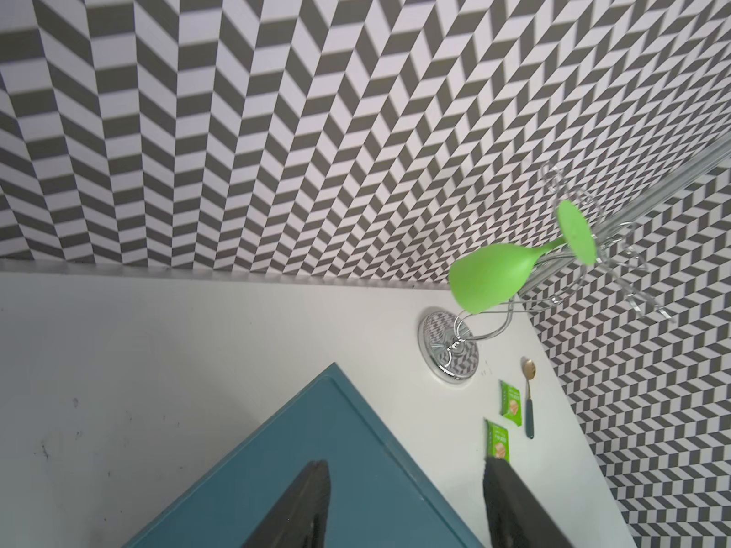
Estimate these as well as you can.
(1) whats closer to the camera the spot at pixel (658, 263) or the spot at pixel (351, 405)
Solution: the spot at pixel (351, 405)
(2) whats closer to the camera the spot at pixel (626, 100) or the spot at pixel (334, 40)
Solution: the spot at pixel (334, 40)
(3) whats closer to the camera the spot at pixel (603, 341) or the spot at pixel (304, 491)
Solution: the spot at pixel (304, 491)
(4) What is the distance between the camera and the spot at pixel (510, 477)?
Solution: 7.5 cm
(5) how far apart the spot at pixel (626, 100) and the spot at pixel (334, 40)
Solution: 44.0 cm
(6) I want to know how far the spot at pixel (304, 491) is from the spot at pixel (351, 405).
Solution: 15.9 cm
